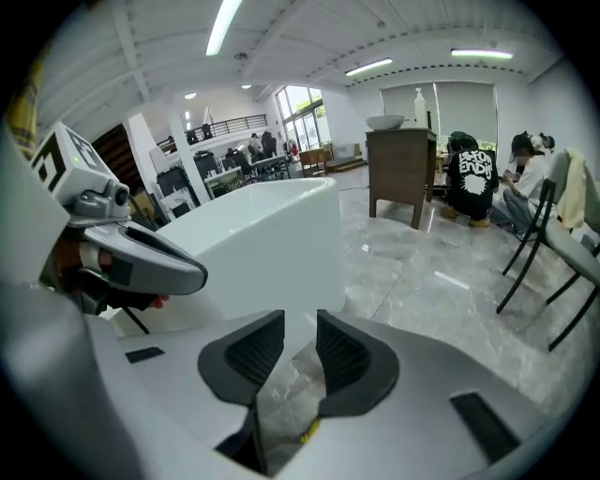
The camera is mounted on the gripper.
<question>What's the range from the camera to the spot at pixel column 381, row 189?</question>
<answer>1069 millimetres</answer>
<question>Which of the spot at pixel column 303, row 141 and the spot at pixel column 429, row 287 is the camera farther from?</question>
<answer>the spot at pixel column 303, row 141</answer>
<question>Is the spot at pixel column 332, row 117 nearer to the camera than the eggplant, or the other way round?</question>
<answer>eggplant not visible</answer>
